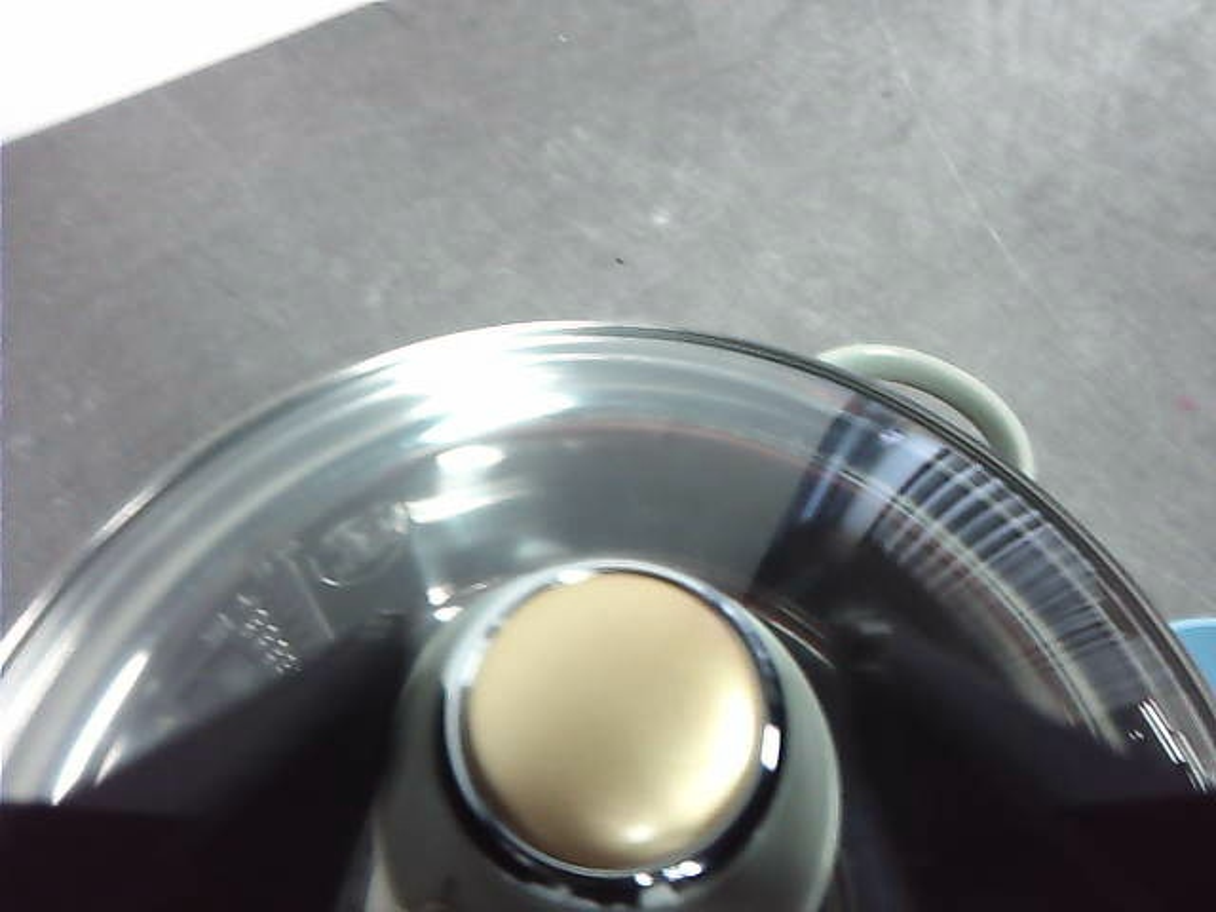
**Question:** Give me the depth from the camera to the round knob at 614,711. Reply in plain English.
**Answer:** In this image, the depth of the round knob at 614,711 is roughly 11.1 cm.

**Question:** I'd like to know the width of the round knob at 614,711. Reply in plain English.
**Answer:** To fit around the round knob at 614,711, the fingers should spread 3.9 cm.

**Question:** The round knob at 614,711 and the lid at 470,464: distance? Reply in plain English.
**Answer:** The 3D distance between the round knob at 614,711 and the lid at 470,464 comes to 11.8 cm.

